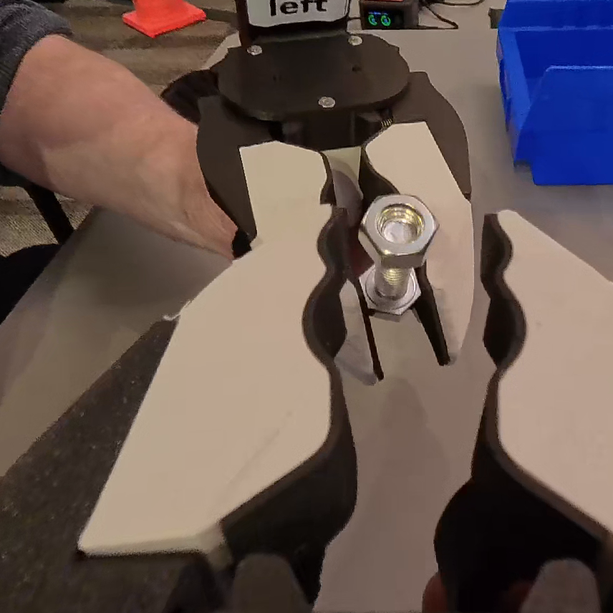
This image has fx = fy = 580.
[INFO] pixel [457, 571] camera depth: 25 centimetres
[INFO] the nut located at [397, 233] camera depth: 14 centimetres
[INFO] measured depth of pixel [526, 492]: 7 centimetres
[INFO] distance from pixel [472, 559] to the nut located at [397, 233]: 17 centimetres
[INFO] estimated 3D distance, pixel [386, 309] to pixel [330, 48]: 12 centimetres
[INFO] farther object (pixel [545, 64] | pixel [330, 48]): pixel [545, 64]
